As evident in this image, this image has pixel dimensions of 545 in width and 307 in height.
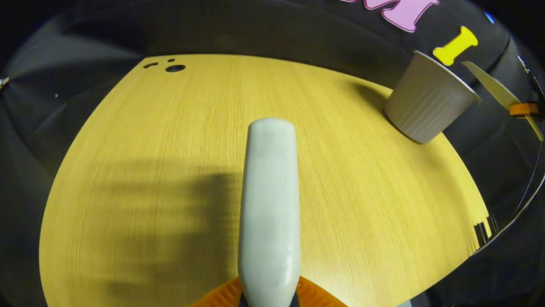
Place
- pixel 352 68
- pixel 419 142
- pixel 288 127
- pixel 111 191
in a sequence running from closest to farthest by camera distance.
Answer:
pixel 288 127
pixel 111 191
pixel 419 142
pixel 352 68

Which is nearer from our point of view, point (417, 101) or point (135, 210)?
point (135, 210)

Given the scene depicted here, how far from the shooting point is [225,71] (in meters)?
0.477

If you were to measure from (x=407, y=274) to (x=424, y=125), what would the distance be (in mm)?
396

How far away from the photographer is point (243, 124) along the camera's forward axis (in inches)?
13.45

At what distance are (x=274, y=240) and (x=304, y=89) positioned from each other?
45.8 cm

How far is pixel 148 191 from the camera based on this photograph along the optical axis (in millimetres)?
221

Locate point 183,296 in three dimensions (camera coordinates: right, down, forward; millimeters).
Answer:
(-93, 162, 143)

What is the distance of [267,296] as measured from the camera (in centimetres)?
8.1

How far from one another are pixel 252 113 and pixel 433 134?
18.37 inches

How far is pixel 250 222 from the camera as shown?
10.6 centimetres

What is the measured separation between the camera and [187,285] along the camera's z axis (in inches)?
6.05

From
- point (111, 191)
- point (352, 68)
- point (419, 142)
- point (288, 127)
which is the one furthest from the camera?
point (352, 68)

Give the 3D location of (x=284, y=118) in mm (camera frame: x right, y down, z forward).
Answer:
(23, -74, 377)

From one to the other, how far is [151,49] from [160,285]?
0.686 m

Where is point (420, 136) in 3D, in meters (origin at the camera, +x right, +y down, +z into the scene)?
(0.390, -0.070, 0.435)

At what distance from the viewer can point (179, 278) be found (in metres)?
0.157

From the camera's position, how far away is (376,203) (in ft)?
0.934

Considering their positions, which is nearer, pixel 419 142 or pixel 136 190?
pixel 136 190

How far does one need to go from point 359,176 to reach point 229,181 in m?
0.213

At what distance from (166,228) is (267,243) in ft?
0.520

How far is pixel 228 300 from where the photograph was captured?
0.086m

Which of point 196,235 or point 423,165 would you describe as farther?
point 423,165
